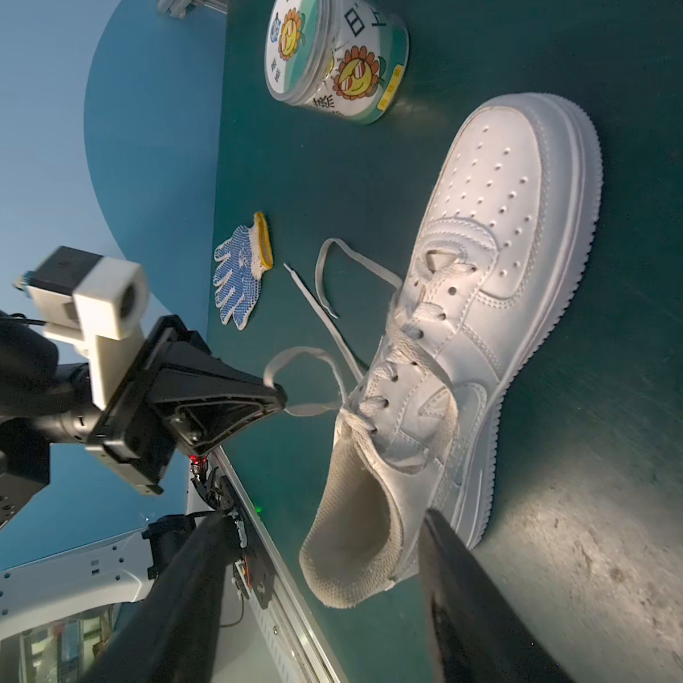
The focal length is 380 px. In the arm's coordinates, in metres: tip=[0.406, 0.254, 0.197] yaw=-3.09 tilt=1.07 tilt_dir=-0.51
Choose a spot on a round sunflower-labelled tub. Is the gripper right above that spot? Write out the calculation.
Round sunflower-labelled tub: at (335, 58)
Where the gripper would land: (609, 420)
Error right in the image ≈ -0.134 m
Error up in the image ≈ 0.220 m
Image right, in the arm's axes = (cos(yaw), sin(yaw)) = (cos(-3.09), sin(-3.09)) = (-0.999, -0.052)
Image up, in the arm's axes = (-sin(yaw), cos(yaw)) = (0.052, -0.999)
Move = error right * image right + error up * image up = -0.134 * (-0.999, -0.052) + 0.220 * (0.052, -0.999) = (0.145, -0.213) m
New position = tip + move = (0.406, 0.254) + (0.145, -0.213) = (0.551, 0.041) m
Distance to move = sqrt(0.145^2 + (-0.213)^2) = 0.258 m
Lined up (within 0.02 m)? 0.258 >= 0.02, so no
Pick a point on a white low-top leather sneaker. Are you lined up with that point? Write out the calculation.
White low-top leather sneaker: at (492, 283)
Where the gripper would land: (609, 420)
Error right in the image ≈ -0.025 m
Error up in the image ≈ 0.064 m
Image right, in the arm's axes = (cos(yaw), sin(yaw)) = (cos(-3.09), sin(-3.09)) = (-0.999, -0.052)
Image up, in the arm's axes = (-sin(yaw), cos(yaw)) = (0.052, -0.999)
Move = error right * image right + error up * image up = -0.025 * (-0.999, -0.052) + 0.064 * (0.052, -0.999) = (0.028, -0.063) m
New position = tip + move = (0.406, 0.254) + (0.028, -0.063) = (0.434, 0.191) m
Distance to move = sqrt(0.028^2 + (-0.063)^2) = 0.069 m
Lined up (within 0.02 m)? 0.069 >= 0.02, so no
